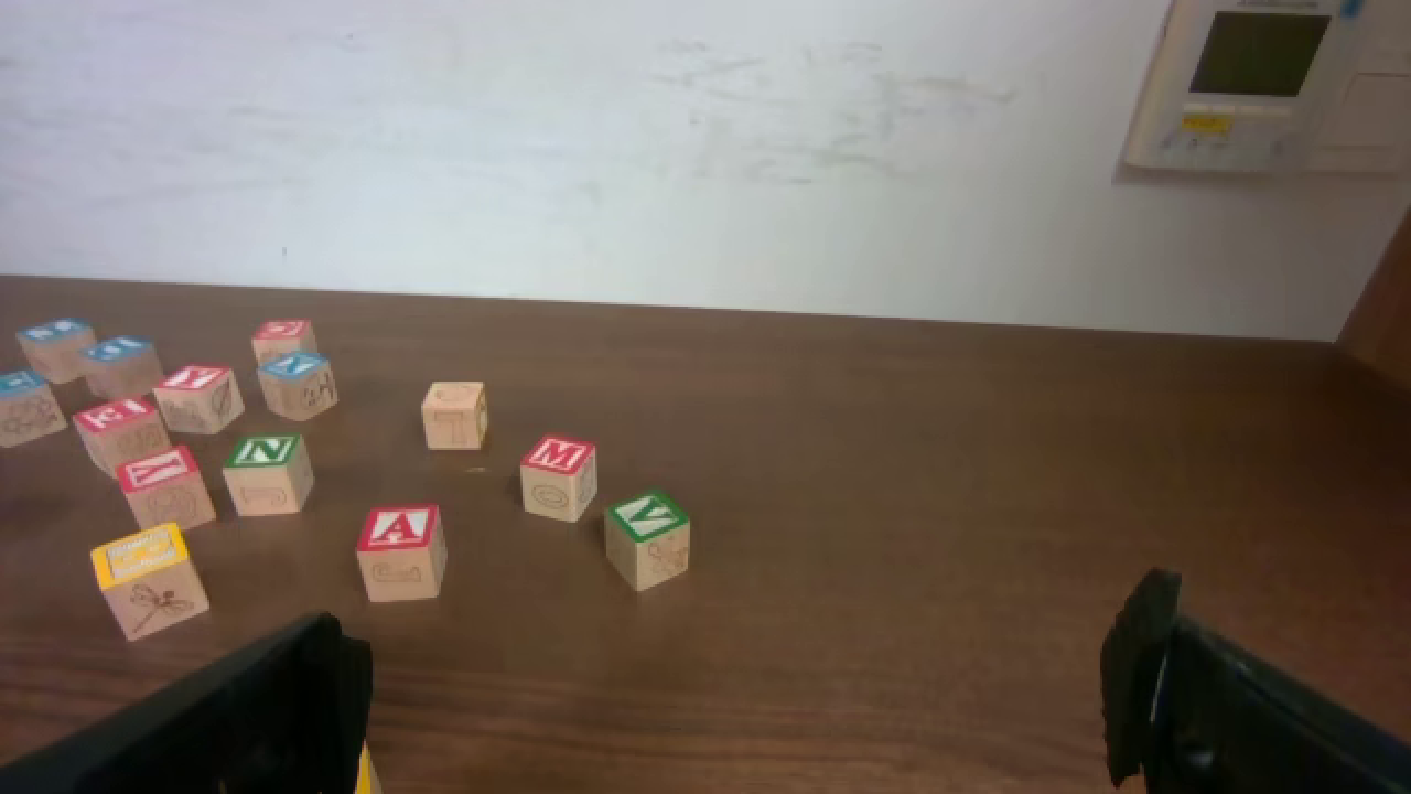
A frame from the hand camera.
At full length, the cube located at <148, 583> measures close to 4.1cm.
Judging by eye, the cube located at <148, 583> is 28.9cm from the camera.
